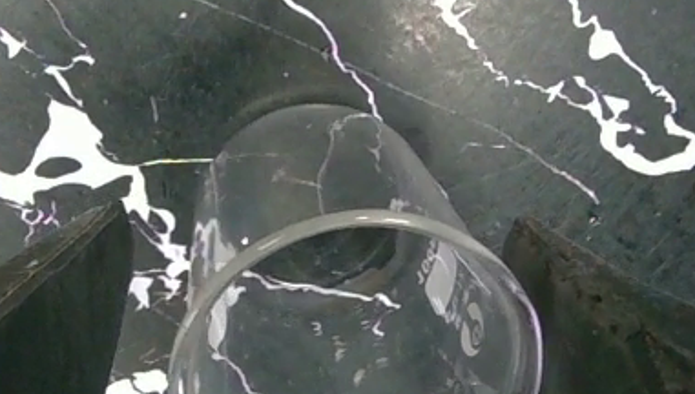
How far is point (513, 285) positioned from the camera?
0.132 meters

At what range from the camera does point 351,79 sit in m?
0.175

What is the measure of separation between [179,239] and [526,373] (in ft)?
0.289

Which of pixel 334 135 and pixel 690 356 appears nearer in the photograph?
pixel 690 356

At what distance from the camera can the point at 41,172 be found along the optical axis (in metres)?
0.173

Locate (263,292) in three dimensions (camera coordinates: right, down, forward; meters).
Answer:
(-0.020, 0.022, 0.189)

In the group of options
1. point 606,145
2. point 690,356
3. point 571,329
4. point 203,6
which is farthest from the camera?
point 606,145

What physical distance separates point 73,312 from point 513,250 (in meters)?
0.078

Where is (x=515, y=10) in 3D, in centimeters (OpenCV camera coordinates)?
(3.7, -4.2, 17.5)

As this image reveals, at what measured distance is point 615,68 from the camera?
0.184 m

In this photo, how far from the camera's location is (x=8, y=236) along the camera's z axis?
0.178m

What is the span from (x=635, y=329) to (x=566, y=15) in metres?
0.103

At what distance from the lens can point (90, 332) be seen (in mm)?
128

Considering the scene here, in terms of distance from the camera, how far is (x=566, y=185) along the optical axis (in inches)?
7.63

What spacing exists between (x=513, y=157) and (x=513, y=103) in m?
0.014

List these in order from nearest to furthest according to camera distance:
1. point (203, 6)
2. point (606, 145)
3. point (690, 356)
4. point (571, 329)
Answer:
point (690, 356) → point (571, 329) → point (203, 6) → point (606, 145)

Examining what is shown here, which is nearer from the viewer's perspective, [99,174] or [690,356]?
[690,356]

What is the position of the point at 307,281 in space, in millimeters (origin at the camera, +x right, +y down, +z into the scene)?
(-10, 20, 191)

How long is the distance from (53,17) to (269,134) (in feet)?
0.169

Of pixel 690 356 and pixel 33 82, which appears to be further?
pixel 33 82

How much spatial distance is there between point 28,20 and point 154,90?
0.097ft

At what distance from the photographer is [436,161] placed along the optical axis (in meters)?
0.186

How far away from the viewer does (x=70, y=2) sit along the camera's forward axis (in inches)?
6.30
